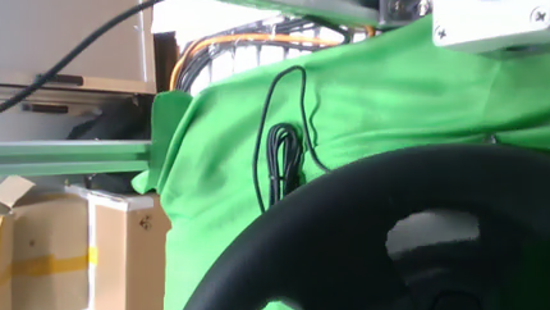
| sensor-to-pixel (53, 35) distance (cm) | 178 |
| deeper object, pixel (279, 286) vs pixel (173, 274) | pixel (173, 274) |
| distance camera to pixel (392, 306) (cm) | 26 |
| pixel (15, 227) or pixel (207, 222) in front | pixel (207, 222) |
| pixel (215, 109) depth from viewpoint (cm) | 60 |
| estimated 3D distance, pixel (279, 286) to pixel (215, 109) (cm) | 37 |
